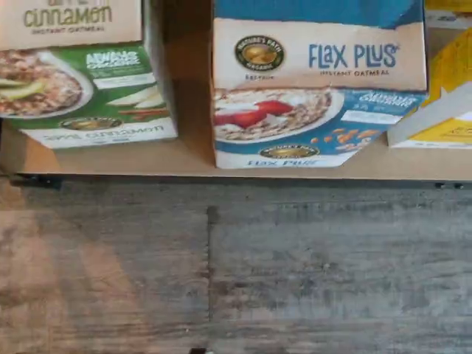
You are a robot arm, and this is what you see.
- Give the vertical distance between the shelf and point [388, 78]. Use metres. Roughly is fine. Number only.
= 0.20
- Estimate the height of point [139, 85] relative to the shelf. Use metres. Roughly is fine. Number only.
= 0.15
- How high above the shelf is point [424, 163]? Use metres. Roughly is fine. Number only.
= 0.00
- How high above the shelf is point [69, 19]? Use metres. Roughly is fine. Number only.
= 0.20
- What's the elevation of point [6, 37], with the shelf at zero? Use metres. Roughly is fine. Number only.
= 0.20
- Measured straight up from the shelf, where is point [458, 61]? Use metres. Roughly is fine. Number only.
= 0.14
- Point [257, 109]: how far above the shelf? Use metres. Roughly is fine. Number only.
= 0.17
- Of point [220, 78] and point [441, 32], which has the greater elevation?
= point [220, 78]
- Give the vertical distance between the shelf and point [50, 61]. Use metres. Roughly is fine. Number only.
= 0.20
